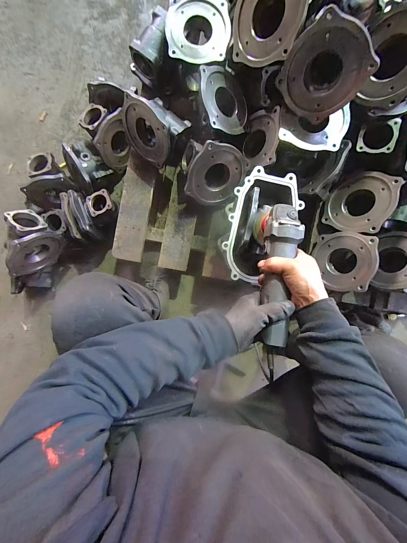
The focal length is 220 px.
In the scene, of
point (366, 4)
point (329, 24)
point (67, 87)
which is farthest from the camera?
point (67, 87)

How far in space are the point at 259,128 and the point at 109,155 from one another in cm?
45.6

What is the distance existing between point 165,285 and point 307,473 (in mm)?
566

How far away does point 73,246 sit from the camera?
799 mm

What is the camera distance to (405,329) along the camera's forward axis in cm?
81.9

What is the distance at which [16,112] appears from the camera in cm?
77.8

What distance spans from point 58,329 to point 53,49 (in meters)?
1.011

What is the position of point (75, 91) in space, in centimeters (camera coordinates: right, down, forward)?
(-44.6, -62.6, 77.5)

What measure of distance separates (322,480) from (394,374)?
19.3 centimetres

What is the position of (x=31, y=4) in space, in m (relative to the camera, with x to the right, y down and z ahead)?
(-0.589, -0.911, 0.758)

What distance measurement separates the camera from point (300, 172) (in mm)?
646

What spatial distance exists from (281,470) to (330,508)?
48 millimetres

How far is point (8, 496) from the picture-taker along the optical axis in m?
0.147

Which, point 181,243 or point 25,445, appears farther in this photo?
point 181,243

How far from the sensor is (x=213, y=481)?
0.696 feet

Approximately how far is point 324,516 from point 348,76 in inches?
26.41

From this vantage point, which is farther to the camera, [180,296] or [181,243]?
[180,296]

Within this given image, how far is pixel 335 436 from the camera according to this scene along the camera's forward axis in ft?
1.000

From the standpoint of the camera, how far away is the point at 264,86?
54.9 centimetres

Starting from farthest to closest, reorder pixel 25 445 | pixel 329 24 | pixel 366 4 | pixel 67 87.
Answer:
pixel 67 87, pixel 366 4, pixel 329 24, pixel 25 445

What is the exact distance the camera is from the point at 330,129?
0.538 meters

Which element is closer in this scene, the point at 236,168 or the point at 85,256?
the point at 236,168

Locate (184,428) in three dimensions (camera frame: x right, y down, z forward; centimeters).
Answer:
(-2.7, 21.4, 30.4)
